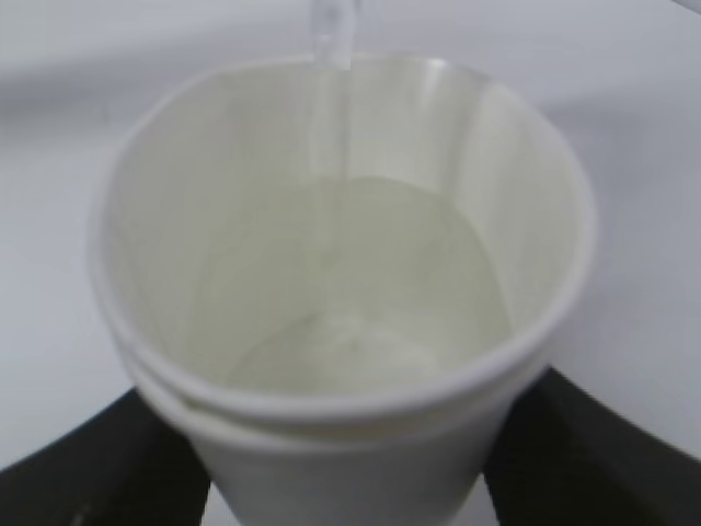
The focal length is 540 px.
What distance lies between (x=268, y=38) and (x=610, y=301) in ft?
1.07

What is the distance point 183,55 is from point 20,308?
24.6cm

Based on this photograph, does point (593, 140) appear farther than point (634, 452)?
Yes

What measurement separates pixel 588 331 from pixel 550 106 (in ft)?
0.58

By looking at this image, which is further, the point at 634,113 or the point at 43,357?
the point at 634,113

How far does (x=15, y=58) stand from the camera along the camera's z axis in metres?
0.42

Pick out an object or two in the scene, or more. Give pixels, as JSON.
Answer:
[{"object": "stream", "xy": [328, 43]}, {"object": "cup", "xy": [340, 297]}]

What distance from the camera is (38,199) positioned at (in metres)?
0.30

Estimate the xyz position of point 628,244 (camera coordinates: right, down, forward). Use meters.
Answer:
(0.134, 0.001, 0.265)

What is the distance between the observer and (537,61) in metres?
0.39

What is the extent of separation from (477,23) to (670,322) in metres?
0.29

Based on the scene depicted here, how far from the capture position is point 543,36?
0.41m

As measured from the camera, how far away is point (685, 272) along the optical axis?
25.1 centimetres

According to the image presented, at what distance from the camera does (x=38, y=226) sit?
284 millimetres

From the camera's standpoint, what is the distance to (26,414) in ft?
0.68

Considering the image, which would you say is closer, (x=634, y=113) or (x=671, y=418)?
(x=671, y=418)

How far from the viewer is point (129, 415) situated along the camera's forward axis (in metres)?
0.08

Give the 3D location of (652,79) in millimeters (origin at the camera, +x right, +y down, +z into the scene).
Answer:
(204, -112, 370)
